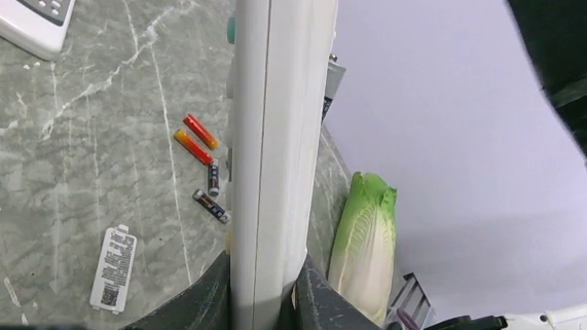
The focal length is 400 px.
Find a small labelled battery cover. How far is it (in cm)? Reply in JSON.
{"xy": [108, 290], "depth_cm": 26.5}
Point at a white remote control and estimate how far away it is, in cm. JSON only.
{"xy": [26, 4], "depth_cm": 29.6}
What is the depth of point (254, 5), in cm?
7.3
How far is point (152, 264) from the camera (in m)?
0.30
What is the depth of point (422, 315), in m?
0.71
